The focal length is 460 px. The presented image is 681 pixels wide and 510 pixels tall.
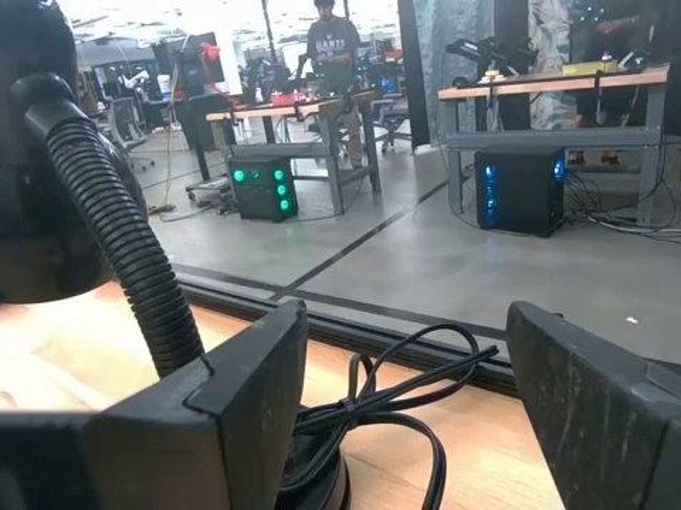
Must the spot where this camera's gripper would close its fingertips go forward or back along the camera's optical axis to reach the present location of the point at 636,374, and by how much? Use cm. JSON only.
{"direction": "back", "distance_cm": 4.1}

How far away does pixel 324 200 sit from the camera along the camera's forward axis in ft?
11.712

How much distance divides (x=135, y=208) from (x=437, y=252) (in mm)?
2249

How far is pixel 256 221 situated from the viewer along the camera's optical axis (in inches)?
130.33

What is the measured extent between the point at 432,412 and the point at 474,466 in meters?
0.055

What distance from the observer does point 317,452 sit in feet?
0.893

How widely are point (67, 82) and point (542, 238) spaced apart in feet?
7.952

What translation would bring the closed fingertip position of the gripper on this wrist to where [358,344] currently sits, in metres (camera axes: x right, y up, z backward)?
(0.000, -0.063, -0.307)

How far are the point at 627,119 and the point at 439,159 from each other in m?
2.036

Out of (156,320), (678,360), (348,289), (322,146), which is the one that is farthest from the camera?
(322,146)

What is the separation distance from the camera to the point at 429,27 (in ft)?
11.330

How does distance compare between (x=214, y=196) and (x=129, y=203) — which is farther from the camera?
(x=214, y=196)

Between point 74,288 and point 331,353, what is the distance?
22.3cm

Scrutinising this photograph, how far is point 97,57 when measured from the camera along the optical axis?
3.653 m

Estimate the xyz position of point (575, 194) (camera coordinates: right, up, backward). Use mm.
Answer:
(1460, 374, -2769)

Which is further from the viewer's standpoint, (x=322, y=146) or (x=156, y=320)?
(x=322, y=146)

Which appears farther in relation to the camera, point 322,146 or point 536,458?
point 322,146

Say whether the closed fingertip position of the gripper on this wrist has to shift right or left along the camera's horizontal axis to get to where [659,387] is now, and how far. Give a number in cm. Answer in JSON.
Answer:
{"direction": "right", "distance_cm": 2.9}

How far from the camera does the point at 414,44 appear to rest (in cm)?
358.1

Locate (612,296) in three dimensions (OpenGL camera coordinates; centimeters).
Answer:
(106.3, -16.4, -173.1)

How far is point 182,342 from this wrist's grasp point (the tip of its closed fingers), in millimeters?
113

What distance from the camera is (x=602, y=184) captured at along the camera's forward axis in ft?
8.992

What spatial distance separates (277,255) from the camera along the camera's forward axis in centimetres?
265.4

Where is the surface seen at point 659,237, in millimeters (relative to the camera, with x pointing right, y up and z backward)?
(1561, 87, -2153)

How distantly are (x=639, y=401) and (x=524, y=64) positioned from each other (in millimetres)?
2758

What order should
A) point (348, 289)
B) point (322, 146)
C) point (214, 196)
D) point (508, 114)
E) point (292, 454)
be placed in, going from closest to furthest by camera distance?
1. point (292, 454)
2. point (348, 289)
3. point (508, 114)
4. point (322, 146)
5. point (214, 196)

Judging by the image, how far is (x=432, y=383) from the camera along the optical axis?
1.080 feet
